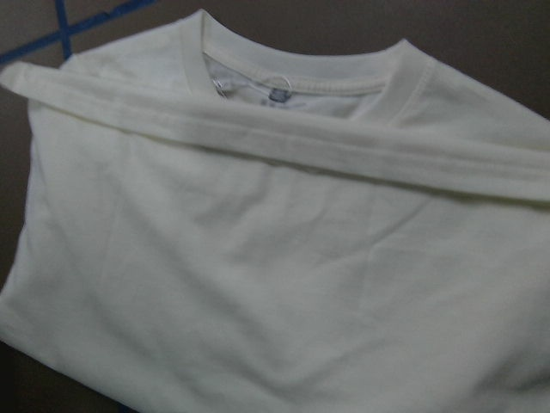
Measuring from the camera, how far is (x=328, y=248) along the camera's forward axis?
302mm

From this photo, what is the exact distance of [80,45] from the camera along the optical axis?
0.370 meters

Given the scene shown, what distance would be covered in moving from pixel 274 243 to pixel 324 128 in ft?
0.319

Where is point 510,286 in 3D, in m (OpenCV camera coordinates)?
(0.157, 0.054, 0.267)

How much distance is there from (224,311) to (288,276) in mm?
62

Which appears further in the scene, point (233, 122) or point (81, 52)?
point (81, 52)

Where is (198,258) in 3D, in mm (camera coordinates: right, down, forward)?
(-65, 44, 330)

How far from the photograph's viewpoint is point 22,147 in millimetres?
390

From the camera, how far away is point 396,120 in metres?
0.291

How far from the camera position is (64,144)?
1.205 feet

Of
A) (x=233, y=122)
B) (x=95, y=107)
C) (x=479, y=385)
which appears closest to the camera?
(x=479, y=385)

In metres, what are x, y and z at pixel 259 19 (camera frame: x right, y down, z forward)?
(-0.014, -0.150, 0.320)

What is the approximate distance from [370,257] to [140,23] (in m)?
0.282

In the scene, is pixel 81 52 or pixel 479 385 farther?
pixel 81 52

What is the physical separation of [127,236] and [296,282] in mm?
155

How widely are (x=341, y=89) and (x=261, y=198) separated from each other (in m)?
0.104

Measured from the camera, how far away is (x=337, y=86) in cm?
30.2

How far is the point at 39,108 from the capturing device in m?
0.376

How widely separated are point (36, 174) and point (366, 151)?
1.007 ft

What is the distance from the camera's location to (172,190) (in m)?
0.338

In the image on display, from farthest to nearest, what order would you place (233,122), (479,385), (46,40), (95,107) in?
(46,40), (95,107), (233,122), (479,385)

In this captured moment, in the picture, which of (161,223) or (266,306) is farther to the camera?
(161,223)

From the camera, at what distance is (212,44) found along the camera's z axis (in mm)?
329
